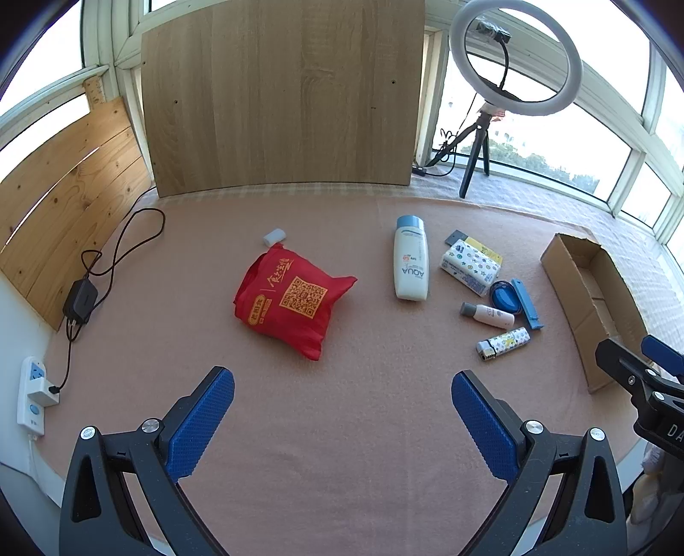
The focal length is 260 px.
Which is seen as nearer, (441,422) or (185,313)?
(441,422)

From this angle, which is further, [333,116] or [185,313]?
[333,116]

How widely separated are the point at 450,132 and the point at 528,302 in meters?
0.401

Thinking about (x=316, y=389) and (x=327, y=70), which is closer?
(x=316, y=389)

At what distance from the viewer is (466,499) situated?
0.551 ft

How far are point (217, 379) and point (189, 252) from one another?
333 millimetres

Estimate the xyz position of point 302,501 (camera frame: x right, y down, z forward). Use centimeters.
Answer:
(-3.6, 18.2, 17.3)

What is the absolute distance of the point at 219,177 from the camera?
0.452 m

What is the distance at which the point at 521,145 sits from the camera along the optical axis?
1.740 ft

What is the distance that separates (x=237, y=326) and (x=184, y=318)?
0.077 meters

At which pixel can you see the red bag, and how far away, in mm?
(291, 300), 249 mm

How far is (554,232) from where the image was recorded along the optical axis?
16.96 inches

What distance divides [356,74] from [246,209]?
309 millimetres

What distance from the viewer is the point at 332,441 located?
21.0 cm

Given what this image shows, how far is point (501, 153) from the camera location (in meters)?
0.560

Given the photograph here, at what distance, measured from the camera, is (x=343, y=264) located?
343mm

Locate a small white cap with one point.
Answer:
[274,236]

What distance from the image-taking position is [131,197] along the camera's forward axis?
439mm

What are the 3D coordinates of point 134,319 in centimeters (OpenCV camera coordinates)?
(-28.5, 3.8, 27.4)
